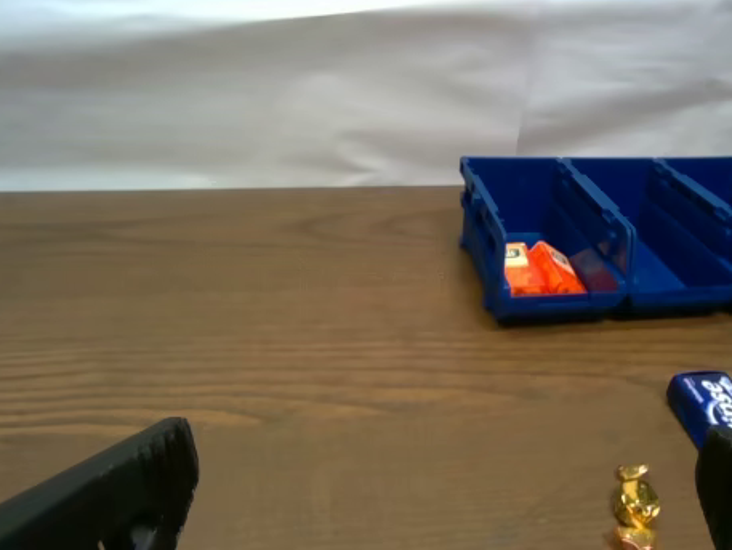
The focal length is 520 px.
Q: Whether the blue mint box at (708, 403) is to the gripper's right.
A: Yes
Q: Is the target, the orange box at (522, 275), left or right of where the fingers are?
A: right
Q: Advance the TCP 40 centimetres along its approach direction: would it remain short of the blue mint box at (708, 403)?
A: No
Q: How far ahead along the tool axis is the orange box at (522, 275) from the TCP? Give it in cm. Leave out the unit.
A: 29.5
